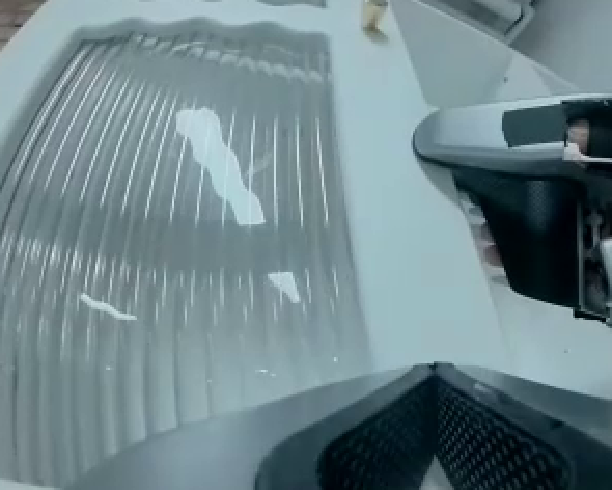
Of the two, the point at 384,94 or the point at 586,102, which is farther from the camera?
the point at 384,94

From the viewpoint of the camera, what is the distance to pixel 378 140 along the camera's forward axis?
6.11 inches

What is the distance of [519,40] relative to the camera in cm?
102.3

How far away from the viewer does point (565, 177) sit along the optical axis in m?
0.104

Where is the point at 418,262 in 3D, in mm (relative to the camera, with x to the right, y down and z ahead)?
(49, 8, 133)

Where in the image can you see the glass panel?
(154,248)

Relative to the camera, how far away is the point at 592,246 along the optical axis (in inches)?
4.50

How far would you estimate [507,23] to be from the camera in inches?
35.12

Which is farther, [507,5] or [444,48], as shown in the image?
[507,5]

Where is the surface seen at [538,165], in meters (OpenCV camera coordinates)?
(0.094, -0.033, 0.102)

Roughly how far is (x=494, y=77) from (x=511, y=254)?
60.0 centimetres

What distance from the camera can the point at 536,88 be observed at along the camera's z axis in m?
0.445

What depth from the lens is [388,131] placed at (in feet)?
0.514

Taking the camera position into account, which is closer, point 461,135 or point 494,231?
point 461,135

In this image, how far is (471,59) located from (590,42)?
2.655 feet

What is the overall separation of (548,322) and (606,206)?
44.3cm

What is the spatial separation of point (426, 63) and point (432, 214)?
0.543 m

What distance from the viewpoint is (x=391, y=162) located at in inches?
5.90
